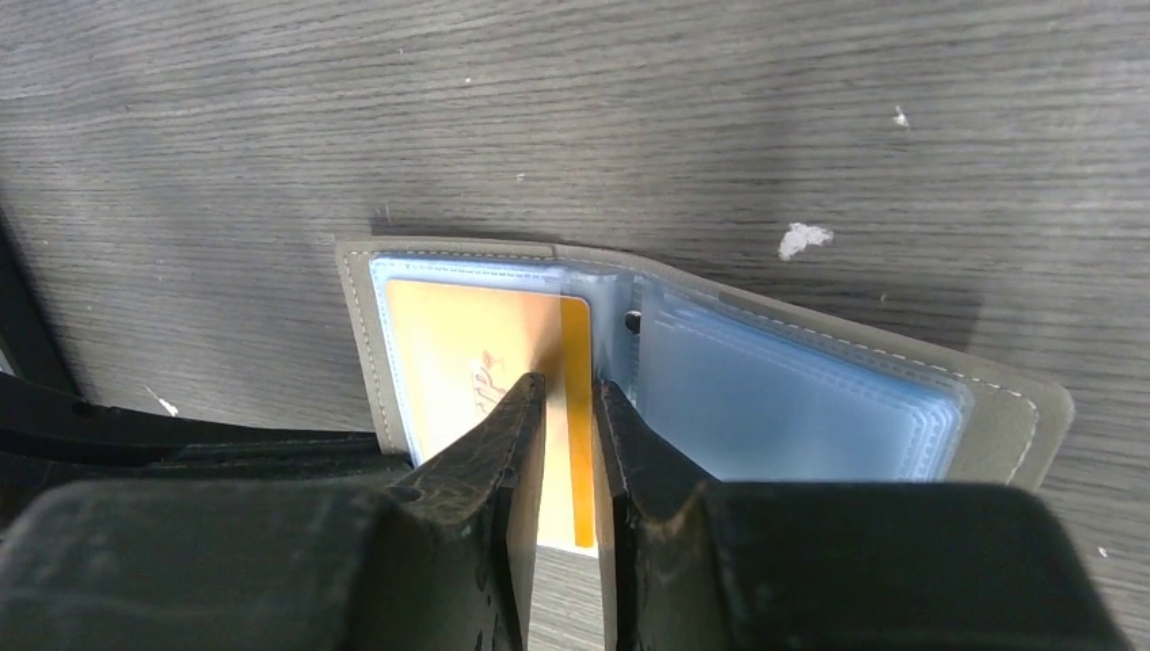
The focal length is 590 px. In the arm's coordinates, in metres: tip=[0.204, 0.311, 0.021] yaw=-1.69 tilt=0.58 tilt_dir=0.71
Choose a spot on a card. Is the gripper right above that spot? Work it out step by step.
Card: pixel (476, 335)
Going straight down, the gripper lands at: (566, 393)
Offset right in the picture ≈ -0.022 m
Offset up in the picture ≈ 0.015 m
Picture right, in the arm's axes = (cos(yaw), sin(yaw)) = (cos(-1.69), sin(-1.69)) = (-0.119, -0.993)
Picture up, in the arm's axes = (-sin(yaw), cos(yaw)) = (0.993, -0.119)
Move = offset right × picture right + offset up × picture up = -0.022 × (-0.119, -0.993) + 0.015 × (0.993, -0.119) = (0.018, 0.020) m
Target = tip + move = (0.204, 0.311) + (0.018, 0.020) = (0.222, 0.331) m
Length of the move = √(0.018² + 0.020²) = 0.027 m
Lined up (within 0.02 m)? 0.027 ≥ 0.02, so no
